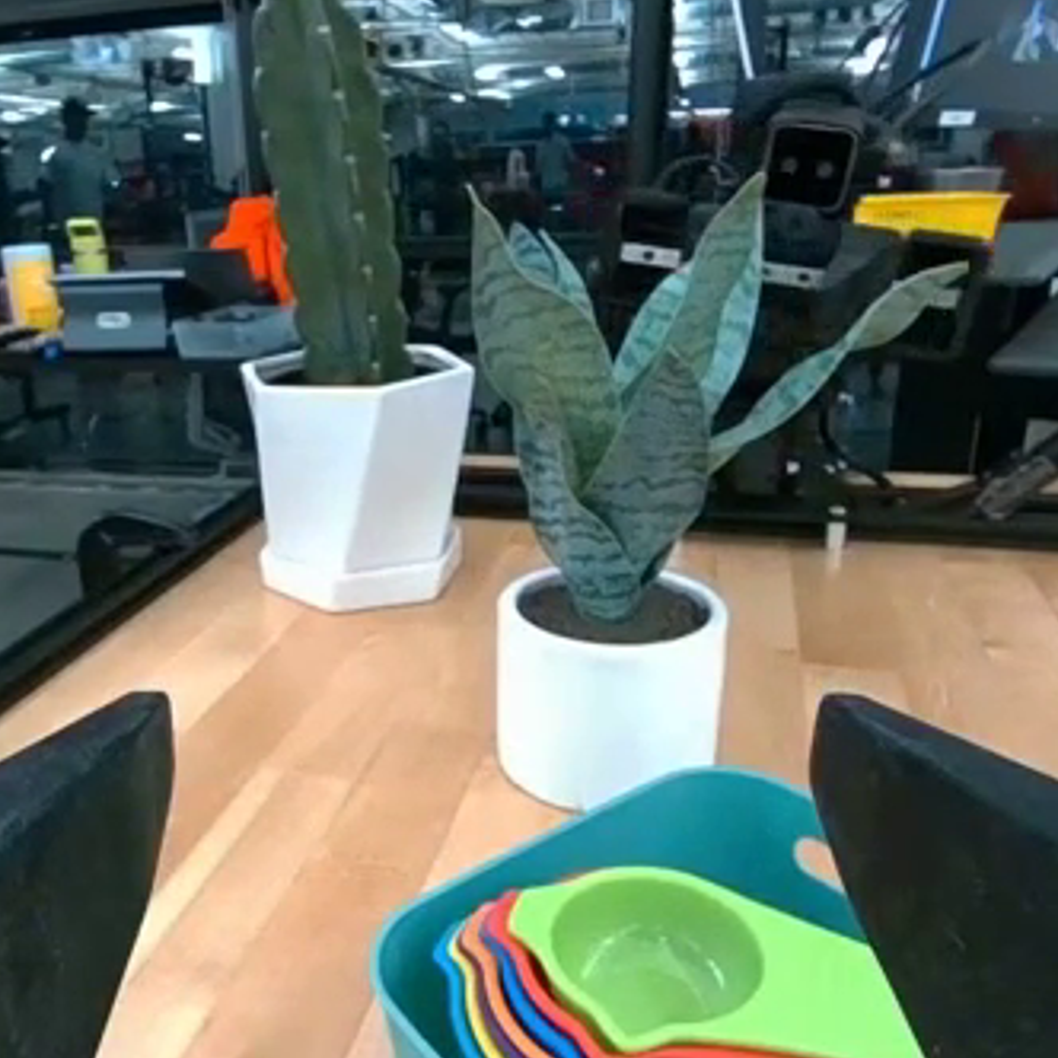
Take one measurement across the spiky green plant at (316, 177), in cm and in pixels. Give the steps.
Actual size ~ 6.4 cm
Edge pixels: (276, 184), (386, 167)
Size in pixels = sqrt((386 - 276)**2 + (184 - 167)**2) = 111 px
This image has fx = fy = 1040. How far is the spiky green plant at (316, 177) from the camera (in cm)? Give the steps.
Distance from the camera = focal length * actual size / size in pixels = 1040 * 6.4 / 111 = 60.0 cm
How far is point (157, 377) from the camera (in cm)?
240.8
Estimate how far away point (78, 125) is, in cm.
339.9
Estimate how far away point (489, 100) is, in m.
3.192
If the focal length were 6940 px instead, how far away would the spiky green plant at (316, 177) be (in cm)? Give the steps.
Distance from the camera = focal length * actual size / size in pixels = 6940 * 6.4 / 111 = 400.1 cm
